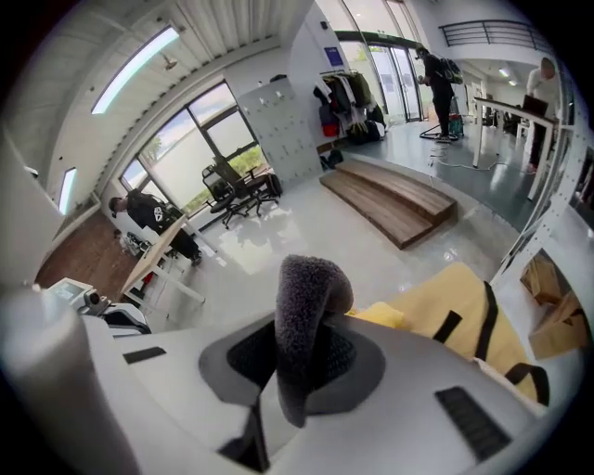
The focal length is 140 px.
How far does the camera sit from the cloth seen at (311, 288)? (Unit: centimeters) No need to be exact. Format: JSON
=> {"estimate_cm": 7}
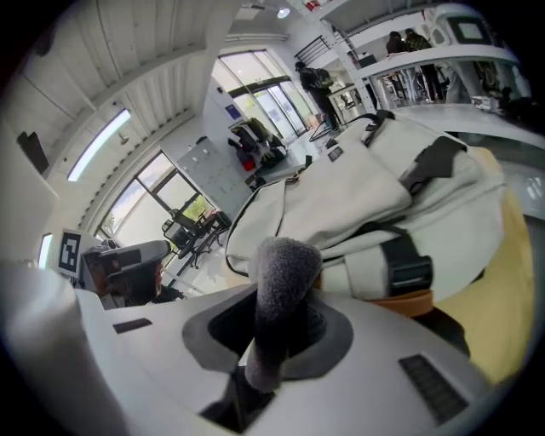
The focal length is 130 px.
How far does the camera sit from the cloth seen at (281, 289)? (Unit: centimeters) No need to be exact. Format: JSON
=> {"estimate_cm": 6}
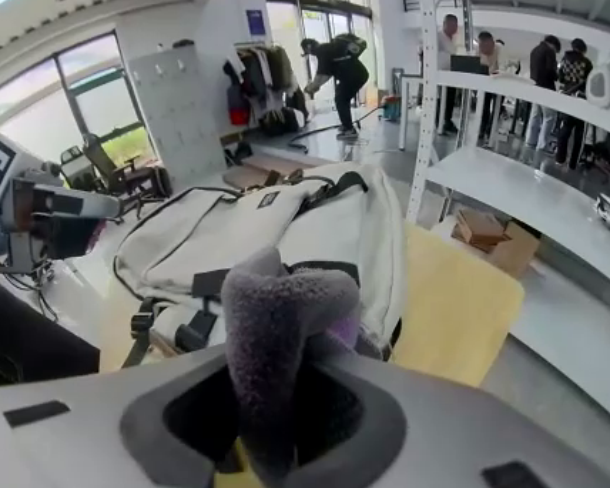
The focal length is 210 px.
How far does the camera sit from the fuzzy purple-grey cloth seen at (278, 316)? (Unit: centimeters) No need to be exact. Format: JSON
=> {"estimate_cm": 6}
